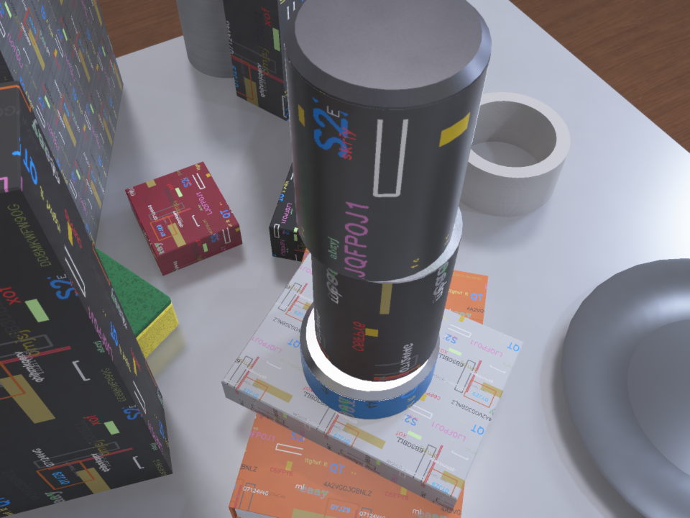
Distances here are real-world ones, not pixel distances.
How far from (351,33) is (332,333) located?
0.180 metres

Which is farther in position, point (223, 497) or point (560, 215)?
point (560, 215)

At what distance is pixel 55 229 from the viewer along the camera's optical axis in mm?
283

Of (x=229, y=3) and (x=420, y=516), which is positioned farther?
(x=229, y=3)

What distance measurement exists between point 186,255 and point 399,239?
297mm

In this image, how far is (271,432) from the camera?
1.512ft

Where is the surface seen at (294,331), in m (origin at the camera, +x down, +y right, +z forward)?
(0.047, -0.033, 0.476)

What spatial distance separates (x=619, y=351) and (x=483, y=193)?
0.524 feet

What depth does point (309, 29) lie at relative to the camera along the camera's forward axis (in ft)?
0.833

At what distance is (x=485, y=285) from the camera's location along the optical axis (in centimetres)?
52.8

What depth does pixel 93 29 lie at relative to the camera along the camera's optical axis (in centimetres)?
59.7

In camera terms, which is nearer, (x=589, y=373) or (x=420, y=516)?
(x=420, y=516)

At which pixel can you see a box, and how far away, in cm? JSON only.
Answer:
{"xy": [184, 217], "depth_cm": 56.2}

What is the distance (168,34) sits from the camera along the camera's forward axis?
1751 millimetres

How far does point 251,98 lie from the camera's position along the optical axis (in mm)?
670

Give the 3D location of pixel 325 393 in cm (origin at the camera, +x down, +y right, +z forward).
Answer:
(8.0, -1.2, 42.9)

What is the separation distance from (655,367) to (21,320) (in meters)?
0.418

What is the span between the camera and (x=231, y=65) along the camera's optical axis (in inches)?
26.93
